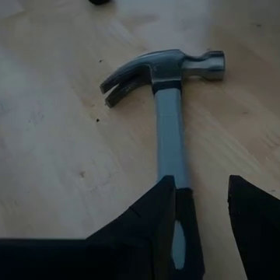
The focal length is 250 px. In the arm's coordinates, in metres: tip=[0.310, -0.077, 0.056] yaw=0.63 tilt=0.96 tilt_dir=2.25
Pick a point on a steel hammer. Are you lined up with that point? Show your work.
Steel hammer: at (169, 117)
Spot straight below the gripper: (198, 219)
Error right in the image ≈ -0.019 m
Error up in the image ≈ 0.077 m
Image right, in the arm's axes = (cos(yaw), sin(yaw)) = (cos(0.63), sin(0.63)) = (0.808, 0.589)
Image up, in the arm's axes = (-sin(yaw), cos(yaw)) = (-0.589, 0.808)
Move = error right × image right + error up × image up = -0.019 × (0.808, 0.589) + 0.077 × (-0.589, 0.808) = (-0.061, 0.051) m
New position = tip + move = (0.310, -0.077) + (-0.061, 0.051) = (0.249, -0.026) m
Length of the move = √((-0.061)² + 0.051²) = 0.080 m
Lined up (within 0.02 m)? 0.080 ≥ 0.02, so no
